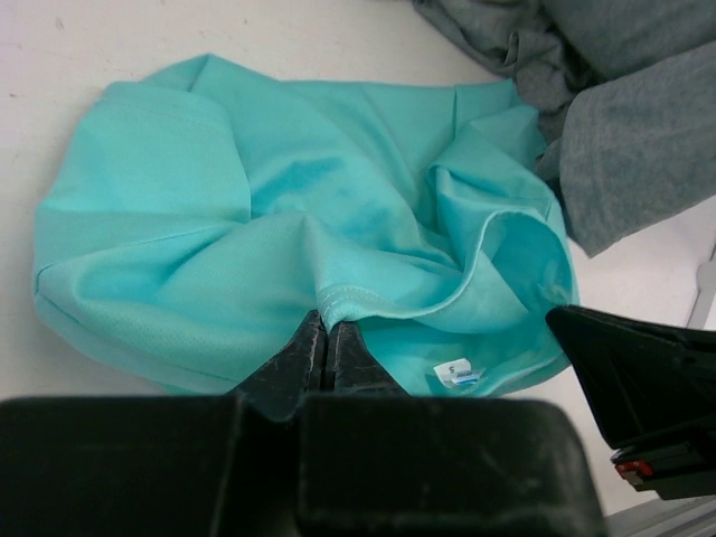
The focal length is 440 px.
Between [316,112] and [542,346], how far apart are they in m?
0.196

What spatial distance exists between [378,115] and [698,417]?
0.268 m

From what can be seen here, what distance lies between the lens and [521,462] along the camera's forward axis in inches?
1.24

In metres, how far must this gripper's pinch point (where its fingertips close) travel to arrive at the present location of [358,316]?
0.010

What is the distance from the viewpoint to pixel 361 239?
278 mm

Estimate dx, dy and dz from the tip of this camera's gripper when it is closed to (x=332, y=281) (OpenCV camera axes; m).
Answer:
(-0.001, -0.014, 0.011)

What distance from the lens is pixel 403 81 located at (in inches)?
14.30

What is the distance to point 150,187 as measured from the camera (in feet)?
0.717

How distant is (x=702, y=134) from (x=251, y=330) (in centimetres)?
26.3

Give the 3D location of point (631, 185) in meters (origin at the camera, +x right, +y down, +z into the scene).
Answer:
(0.177, -0.055, 0.273)

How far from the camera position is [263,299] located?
18.6cm

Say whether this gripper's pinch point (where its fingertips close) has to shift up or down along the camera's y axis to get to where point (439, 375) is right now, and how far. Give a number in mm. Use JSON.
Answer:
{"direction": "down", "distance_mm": 36}

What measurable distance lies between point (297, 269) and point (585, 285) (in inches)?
13.94

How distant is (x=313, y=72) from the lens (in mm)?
322

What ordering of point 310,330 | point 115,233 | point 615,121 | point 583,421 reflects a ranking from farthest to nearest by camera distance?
point 583,421 > point 615,121 > point 115,233 > point 310,330

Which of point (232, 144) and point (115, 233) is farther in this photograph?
point (232, 144)

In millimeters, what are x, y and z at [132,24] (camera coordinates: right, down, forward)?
(-133, -152, 265)

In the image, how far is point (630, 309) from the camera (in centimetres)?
46.2

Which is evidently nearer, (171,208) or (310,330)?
(310,330)

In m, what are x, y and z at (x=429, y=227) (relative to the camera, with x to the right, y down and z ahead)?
(0.060, -0.034, 0.331)

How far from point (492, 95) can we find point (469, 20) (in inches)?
2.64

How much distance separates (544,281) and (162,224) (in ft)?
0.705

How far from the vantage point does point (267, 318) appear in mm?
185

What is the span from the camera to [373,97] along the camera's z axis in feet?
1.114

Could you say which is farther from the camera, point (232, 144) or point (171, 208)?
point (232, 144)

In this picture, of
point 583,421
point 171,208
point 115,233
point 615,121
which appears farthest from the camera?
point 583,421

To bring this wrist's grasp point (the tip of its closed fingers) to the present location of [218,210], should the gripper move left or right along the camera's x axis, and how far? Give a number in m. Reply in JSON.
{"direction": "left", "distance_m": 0.063}
